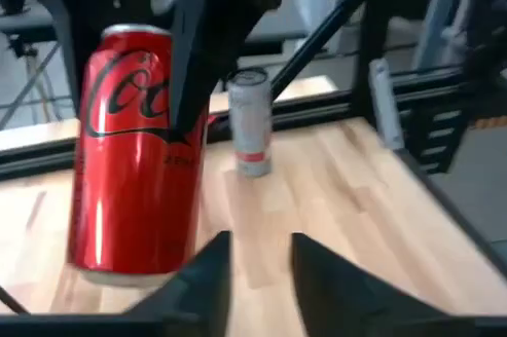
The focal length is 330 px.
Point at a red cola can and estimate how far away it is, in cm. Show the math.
Location: (138, 157)
Opposite edges: (126, 284), (152, 27)
Span in the image = √((152 − 126)² + (284 − 27)²) = 258 px
True span ≈ 12.0 cm
Depth = focal length × true span / span in the image = 330 × 12.0 / 258 = 15.3 cm
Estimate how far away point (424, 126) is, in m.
0.645
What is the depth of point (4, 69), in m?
3.042
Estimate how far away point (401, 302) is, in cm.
6.2
